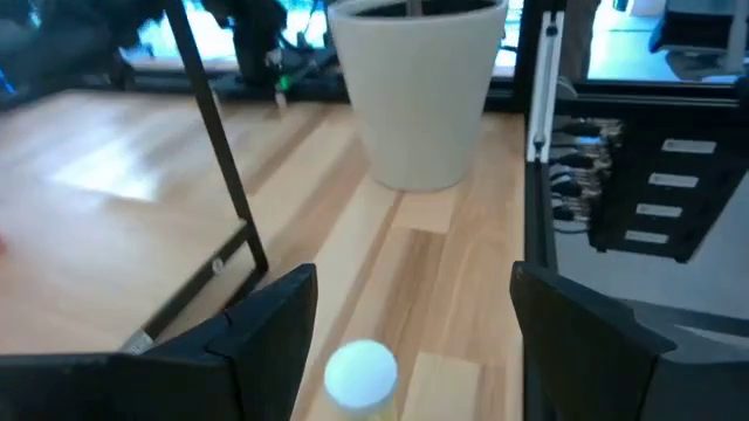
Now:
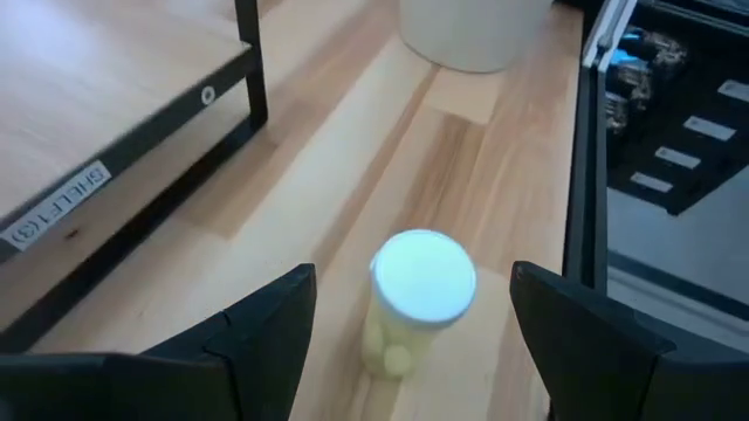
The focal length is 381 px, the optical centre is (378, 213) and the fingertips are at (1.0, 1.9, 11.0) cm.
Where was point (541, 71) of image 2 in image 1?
[490, 176]
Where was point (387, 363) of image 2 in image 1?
out of view
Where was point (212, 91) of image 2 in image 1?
[220, 261]
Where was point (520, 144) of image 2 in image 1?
[477, 242]
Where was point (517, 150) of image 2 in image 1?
[475, 247]
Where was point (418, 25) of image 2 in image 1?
[383, 164]
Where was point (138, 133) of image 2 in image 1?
[168, 306]
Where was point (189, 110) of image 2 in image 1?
[203, 279]
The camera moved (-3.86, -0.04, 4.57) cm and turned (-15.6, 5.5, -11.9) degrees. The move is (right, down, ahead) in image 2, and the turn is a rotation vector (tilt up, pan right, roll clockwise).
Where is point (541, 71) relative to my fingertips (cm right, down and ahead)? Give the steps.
Match in image 1: (490, 176)
Lens distortion: small
Without the rotation = (490, 176) rotated by (15.6, -5.5, 11.9) degrees = (473, 90)
Shift in x = 473 - 541 = -68 px
Pixels from centre = 473 - 378 = 95 px
Depth = (focal length * move right - pixels from centre * move ahead) / shift = (381 * (-3.86) - 95 * 4.57) / (-68) = (-1470.66 - 434.15) / (-68) = -1904.81 / (-68) = 28.0 cm
Right of the camera: about 12.1 cm
Down from the camera: about -10.5 cm
From the fingertips = (right, down, depth) - fingertips = (12.1, -10.5, 28.0) - (1.0, 1.9, 11.0) = (11.1, -12.4, 17.0) cm
Would closing now pinch that exact spot? no
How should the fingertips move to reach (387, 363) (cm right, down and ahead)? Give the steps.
Match in image 1: out of view, so can't triangulate
Estimated depth: about 12.4 cm
Right of the camera = (x - centre x) * depth / focal length = (387 - 378) * 12.4 / 381 = 0.3 cm
Down from the camera = (y - centre y) * depth / focal length = (363 - 213) * 12.4 / 381 = 4.9 cm
From the fingertips = (right, down, depth) - fingertips = (0.3, 4.9, 12.4) - (1.0, 1.9, 11.0) = (-0.7, 3.0, 1.4) cm
Would closing now pinch that exact spot? no
